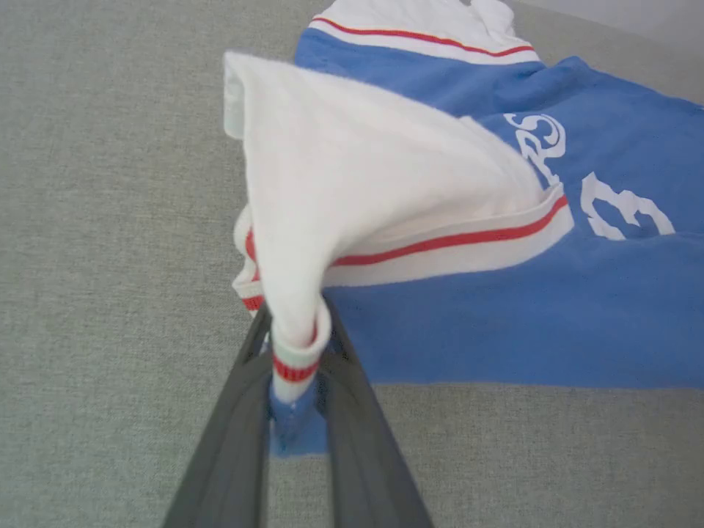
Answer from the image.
**Question:** Depth of the point at [105, 242] from the viewer? Round it.
**Answer:** 16 cm

**Question:** Tell me how far into the scene the point at [280, 467] sits, measured from the camera. Round it.
**Answer:** 16 cm

**Question:** Find the distance between the point at [243, 20] and the camera. Round it.
**Answer:** 24 cm

**Question:** If I drew a straight line from the point at [185, 433] to the point at [243, 20], how long would it be? Round it.
**Answer:** 26 cm

**Question:** Could you estimate how far the point at [185, 433] is from the camera? Round it.
**Answer:** 15 cm

**Question:** Give me the range from the camera to the point at [698, 138]. Round it.
**Answer:** 29 cm

**Question:** How far back from the lens is the point at [163, 280]? Round it.
**Answer:** 17 cm

